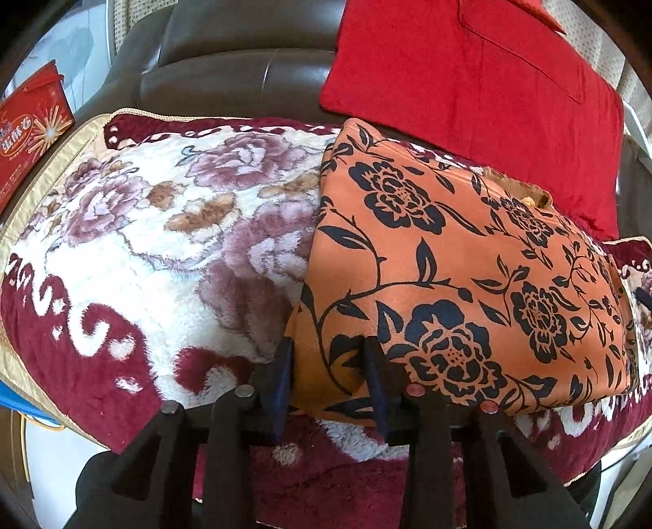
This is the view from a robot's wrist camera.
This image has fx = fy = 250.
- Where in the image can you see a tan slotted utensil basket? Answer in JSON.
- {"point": null}
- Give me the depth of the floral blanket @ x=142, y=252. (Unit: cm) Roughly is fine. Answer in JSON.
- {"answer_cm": 16}
